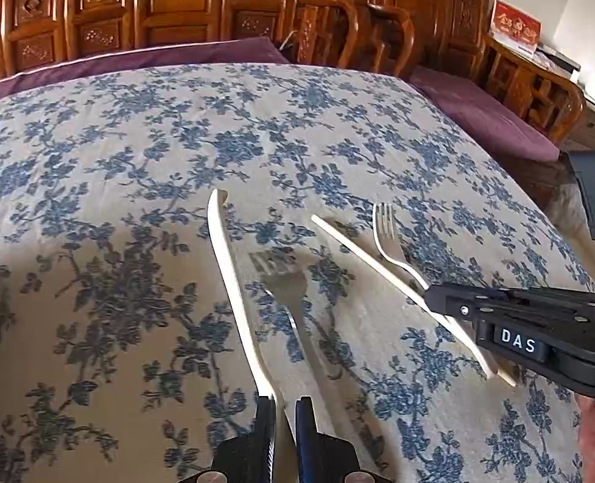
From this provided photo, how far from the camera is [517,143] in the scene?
34.62 inches

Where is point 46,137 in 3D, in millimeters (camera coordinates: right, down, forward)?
(-278, -133, 346)

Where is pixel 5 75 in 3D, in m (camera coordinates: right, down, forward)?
(-0.903, -0.599, 0.845)

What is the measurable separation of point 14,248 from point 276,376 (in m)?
0.220

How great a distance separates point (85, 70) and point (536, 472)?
1.135 meters

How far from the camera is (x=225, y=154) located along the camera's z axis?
34.5 cm

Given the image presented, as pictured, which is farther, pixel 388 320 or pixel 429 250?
pixel 429 250

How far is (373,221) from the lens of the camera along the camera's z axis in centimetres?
30.7

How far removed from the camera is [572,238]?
1.381 meters

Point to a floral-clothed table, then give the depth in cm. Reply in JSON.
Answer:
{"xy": [140, 157], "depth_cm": 32.7}

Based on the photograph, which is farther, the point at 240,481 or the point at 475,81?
the point at 475,81

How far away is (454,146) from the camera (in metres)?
0.469

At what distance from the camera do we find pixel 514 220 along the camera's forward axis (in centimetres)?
36.6

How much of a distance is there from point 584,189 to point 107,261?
0.275 metres

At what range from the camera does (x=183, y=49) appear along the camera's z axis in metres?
0.946

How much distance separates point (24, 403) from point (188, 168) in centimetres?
23.2

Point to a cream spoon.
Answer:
(234, 279)

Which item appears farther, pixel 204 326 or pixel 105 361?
pixel 204 326

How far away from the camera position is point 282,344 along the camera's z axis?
0.209m
